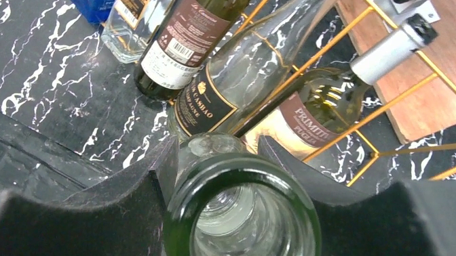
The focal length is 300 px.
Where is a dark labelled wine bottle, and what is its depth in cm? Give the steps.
Location: (315, 110)
Opposite edges: (323, 68), (361, 113)
Size in the image = √((361 - 323)² + (113 - 68)²) = 59 px
Physical size ≈ 5.9 cm
Depth = focal length · physical size / size in the image = 300 · 5.9 / 59 = 30.0 cm
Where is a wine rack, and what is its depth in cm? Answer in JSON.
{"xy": [439, 74], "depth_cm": 26.6}
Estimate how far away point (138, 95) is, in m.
0.454
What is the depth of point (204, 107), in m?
0.340
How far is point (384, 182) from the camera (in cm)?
44.7
